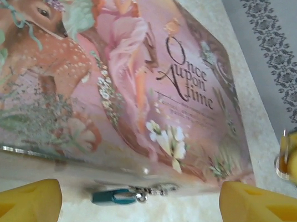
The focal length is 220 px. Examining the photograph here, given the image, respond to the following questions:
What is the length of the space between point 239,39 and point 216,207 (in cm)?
60.6

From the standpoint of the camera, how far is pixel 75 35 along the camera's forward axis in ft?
0.364

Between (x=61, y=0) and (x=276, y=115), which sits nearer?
(x=61, y=0)

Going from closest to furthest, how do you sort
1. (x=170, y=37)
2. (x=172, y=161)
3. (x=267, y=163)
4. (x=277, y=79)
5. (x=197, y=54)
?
(x=172, y=161) < (x=170, y=37) < (x=197, y=54) < (x=267, y=163) < (x=277, y=79)

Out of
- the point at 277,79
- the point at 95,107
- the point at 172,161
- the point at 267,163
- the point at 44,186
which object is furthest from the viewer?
the point at 277,79

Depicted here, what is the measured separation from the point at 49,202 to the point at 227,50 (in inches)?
22.89

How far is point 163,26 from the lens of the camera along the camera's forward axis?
184 mm

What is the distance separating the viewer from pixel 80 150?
92 mm

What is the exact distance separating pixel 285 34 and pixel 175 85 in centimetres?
65.1

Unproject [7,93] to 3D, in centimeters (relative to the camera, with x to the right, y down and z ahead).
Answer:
(-5.3, -0.7, 7.8)

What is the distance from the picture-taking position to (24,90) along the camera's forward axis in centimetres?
8.3

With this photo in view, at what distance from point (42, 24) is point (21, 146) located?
5.8 centimetres

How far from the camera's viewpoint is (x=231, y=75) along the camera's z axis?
0.262 meters

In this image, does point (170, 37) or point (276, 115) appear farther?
point (276, 115)

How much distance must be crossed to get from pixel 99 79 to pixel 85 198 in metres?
0.110

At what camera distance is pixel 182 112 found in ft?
0.530

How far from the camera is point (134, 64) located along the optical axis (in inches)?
5.48

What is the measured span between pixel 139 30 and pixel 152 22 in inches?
0.89

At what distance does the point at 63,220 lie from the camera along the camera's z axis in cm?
15.7

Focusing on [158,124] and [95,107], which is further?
[158,124]

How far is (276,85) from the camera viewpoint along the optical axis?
673 millimetres

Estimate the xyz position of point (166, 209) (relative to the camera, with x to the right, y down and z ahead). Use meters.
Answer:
(0.019, 0.106, 0.234)

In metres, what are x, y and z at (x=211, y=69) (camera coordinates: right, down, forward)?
(0.064, -0.043, 0.226)
